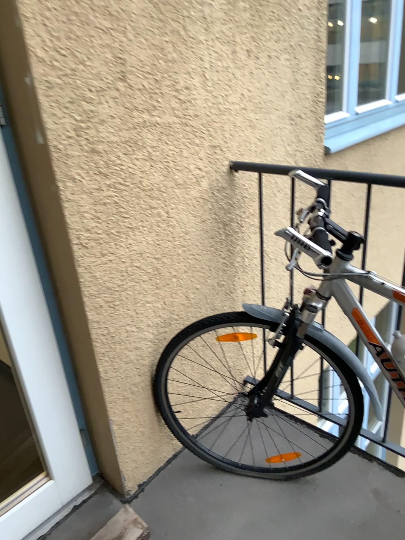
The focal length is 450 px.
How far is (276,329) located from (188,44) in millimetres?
904

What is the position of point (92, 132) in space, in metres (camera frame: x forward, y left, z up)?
(1.17, 0.28, 0.34)

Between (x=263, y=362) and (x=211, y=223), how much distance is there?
798 millimetres

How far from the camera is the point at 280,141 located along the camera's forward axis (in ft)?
5.97

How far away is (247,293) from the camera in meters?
1.86

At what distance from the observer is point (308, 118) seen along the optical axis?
1937 millimetres

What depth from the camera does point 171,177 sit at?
4.66 feet

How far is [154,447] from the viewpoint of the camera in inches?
65.0

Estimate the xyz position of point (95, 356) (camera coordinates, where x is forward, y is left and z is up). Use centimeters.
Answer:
(137, 33, -28)

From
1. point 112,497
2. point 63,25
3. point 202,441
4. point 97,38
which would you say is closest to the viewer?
point 63,25

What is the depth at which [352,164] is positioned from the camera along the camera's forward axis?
91.4 inches

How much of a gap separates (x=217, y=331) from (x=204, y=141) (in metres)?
0.70

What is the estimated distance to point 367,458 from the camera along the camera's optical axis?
1.60 m

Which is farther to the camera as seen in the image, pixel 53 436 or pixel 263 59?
pixel 263 59

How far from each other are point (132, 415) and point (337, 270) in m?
0.85

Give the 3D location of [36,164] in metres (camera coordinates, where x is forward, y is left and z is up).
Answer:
(1.18, 0.44, 0.26)

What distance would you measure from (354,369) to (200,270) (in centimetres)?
62

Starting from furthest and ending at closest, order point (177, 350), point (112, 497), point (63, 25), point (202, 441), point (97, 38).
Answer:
point (202, 441) → point (112, 497) → point (177, 350) → point (97, 38) → point (63, 25)

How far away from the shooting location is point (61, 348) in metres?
1.44

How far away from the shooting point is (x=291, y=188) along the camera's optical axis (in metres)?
1.79

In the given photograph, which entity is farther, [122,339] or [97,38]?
[122,339]

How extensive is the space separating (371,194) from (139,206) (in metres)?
1.60
